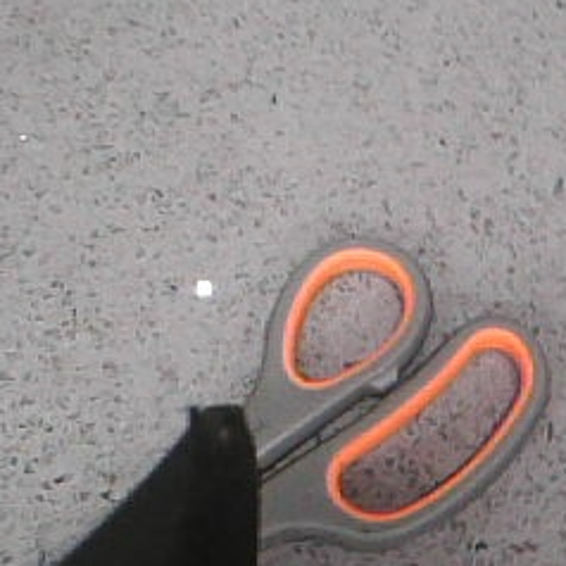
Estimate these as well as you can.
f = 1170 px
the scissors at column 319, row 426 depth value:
29.7 cm.
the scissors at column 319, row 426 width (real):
7.5 cm.
